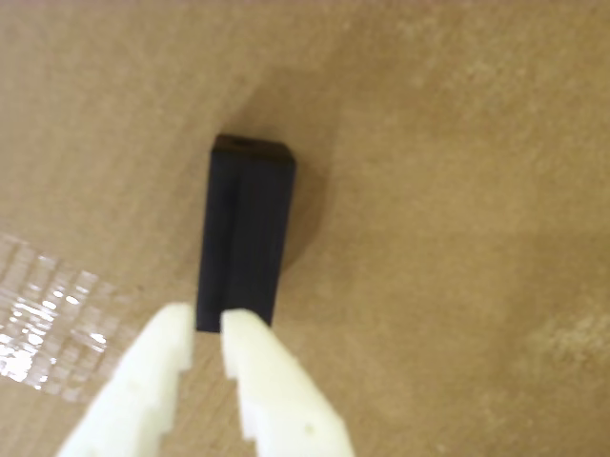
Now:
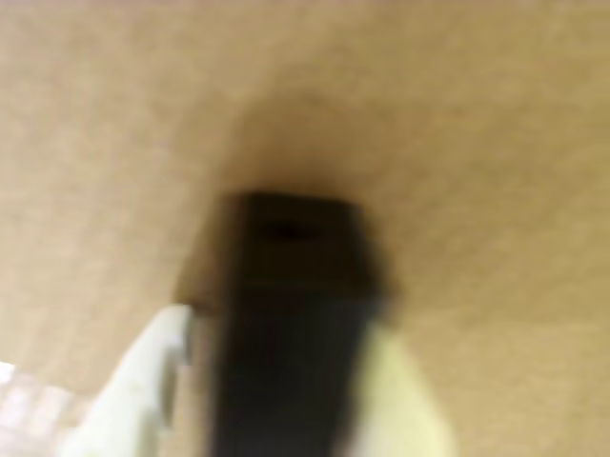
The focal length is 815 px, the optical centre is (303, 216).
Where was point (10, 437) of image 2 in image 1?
[51, 316]
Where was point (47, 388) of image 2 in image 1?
[82, 273]
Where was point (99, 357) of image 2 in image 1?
[115, 250]
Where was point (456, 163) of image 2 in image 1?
[323, 120]
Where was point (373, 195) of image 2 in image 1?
[278, 139]
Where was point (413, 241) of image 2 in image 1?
[303, 170]
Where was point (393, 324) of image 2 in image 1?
[295, 229]
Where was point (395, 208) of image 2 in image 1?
[291, 147]
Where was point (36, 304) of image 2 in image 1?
[80, 209]
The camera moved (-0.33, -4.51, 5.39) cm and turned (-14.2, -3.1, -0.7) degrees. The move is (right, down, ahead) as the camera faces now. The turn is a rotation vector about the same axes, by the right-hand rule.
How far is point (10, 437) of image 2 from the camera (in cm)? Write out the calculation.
Match in image 1: (51, 316)
Lens distortion: small
Without the rotation = (51, 316) rotated by (14.2, 3.1, 0.7) degrees = (99, 110)
Parallax in y = 110 − 437 = -327 px
Pixels from centre = 110 − 216 = -106 px
Depth = (focal length × move down − pixels from centre × move ahead) ÷ parallax = (815 × (-4.51) − (-106) × 5.39) ÷ (-327) = (-3675.65 − (-571.34)) ÷ (-327) = -3104.31 ÷ (-327) = 9.5 cm
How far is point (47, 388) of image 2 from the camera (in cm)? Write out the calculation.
Match in image 1: (82, 273)
Lens distortion: small
Without the rotation = (82, 273) rotated by (14.2, 3.1, 0.7) degrees = (127, 67)
Parallax in y = 67 − 388 = -321 px
Pixels from centre = 67 − 216 = -149 px
Depth = (focal length × move down − pixels from centre × move ahead) ÷ parallax = (815 × (-4.51) − (-149) × 5.39) ÷ (-321) = (-3675.65 − (-803.11)) ÷ (-321) = -2872.54 ÷ (-321) = 8.9 cm
